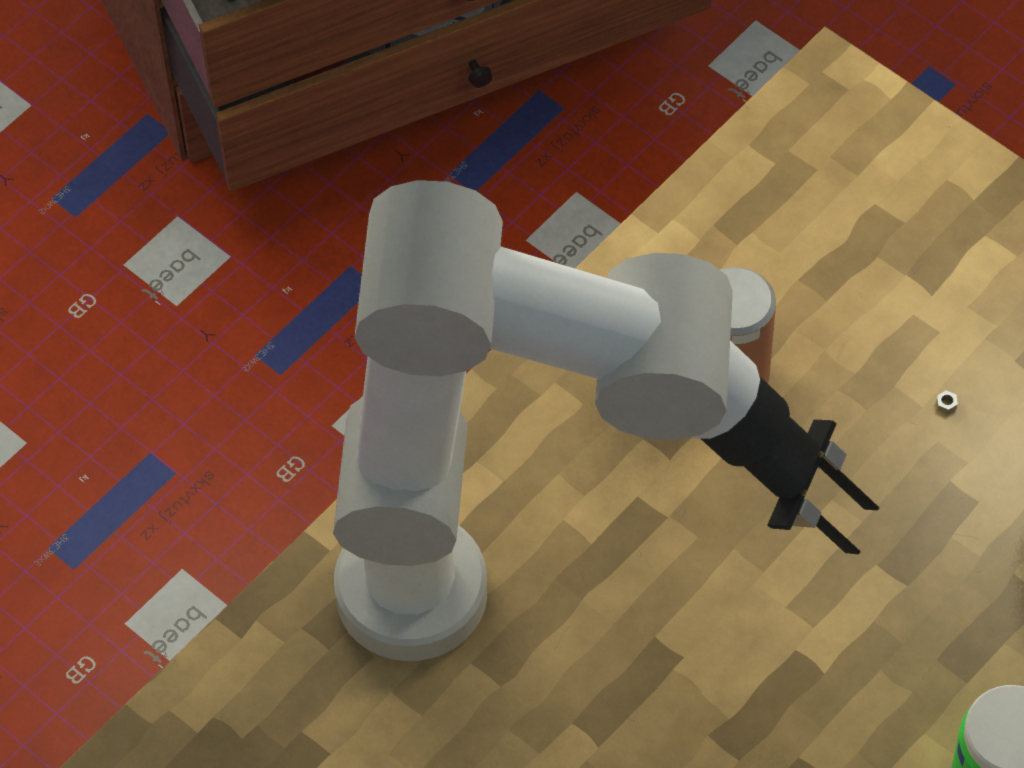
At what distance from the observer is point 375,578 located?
2.731 m

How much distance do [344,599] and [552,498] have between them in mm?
204

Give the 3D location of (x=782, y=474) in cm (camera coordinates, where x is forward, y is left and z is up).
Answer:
(257.3, -20.2, -6.8)

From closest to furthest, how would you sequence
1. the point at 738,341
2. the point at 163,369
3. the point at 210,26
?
1. the point at 738,341
2. the point at 210,26
3. the point at 163,369

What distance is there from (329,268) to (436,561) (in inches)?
53.24

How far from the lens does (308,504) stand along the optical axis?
151.95 inches

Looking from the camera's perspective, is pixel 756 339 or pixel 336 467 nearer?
pixel 756 339

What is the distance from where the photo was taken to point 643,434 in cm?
251.2

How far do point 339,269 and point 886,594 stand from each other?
1.353m

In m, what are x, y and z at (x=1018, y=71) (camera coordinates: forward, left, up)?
(4.150, -0.611, 0.377)

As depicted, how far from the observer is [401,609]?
2.757 metres

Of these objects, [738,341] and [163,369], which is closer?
[738,341]

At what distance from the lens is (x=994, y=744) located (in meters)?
2.630

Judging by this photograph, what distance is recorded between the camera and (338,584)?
9.119ft

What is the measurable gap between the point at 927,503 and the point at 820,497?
3.48 inches

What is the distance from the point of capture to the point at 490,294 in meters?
2.378

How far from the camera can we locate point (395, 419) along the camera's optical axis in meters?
2.503

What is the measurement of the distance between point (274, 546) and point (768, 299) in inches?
45.48

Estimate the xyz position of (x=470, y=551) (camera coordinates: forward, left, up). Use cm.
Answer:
(279.2, 3.4, -13.6)

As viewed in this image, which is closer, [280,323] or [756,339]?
[756,339]

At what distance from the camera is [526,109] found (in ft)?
13.565

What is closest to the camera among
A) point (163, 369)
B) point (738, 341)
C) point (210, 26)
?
point (738, 341)

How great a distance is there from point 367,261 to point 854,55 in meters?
0.839
